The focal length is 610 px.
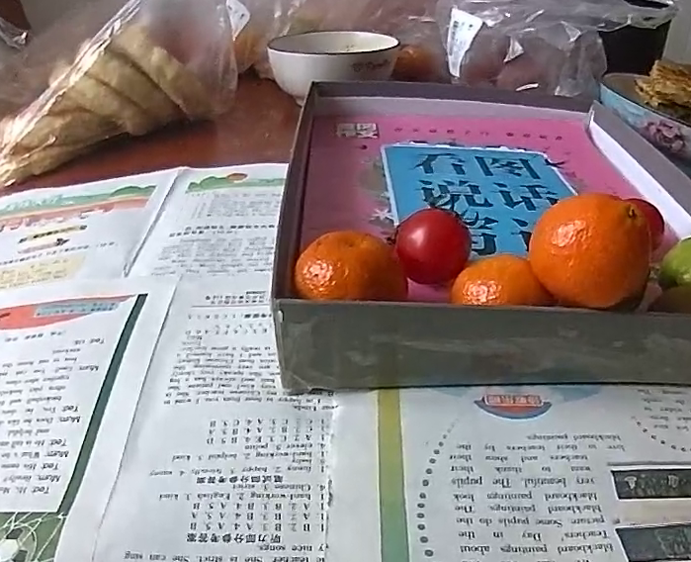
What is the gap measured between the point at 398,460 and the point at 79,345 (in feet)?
0.50

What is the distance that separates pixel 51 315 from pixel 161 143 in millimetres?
233

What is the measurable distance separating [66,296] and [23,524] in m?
0.14

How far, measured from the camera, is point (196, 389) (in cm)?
22.7

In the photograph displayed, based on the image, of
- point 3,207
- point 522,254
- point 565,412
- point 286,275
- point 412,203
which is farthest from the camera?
point 3,207

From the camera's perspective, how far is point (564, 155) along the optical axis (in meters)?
0.42

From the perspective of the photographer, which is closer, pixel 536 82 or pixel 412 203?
pixel 412 203

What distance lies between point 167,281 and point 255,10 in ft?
1.23

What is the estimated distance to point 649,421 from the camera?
0.21 m

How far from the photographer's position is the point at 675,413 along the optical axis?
214 mm

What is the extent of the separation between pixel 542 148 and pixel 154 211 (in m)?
0.27

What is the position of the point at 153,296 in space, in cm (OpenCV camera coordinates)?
(-9.1, 0.4, 28.2)

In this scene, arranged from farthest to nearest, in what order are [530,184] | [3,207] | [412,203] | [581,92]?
[581,92] > [3,207] > [530,184] > [412,203]

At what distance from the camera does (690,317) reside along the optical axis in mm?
202

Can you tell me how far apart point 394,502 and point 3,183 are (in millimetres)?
420

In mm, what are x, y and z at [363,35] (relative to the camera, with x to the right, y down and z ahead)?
(9, -243, 567)

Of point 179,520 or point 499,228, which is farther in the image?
point 499,228

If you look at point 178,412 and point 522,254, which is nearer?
point 178,412

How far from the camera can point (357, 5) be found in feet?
1.87

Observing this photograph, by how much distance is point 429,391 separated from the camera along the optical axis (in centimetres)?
22.5

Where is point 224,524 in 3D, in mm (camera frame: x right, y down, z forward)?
(-39, 72, 174)

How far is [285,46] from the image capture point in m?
0.55

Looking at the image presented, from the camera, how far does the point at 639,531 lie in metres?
0.17
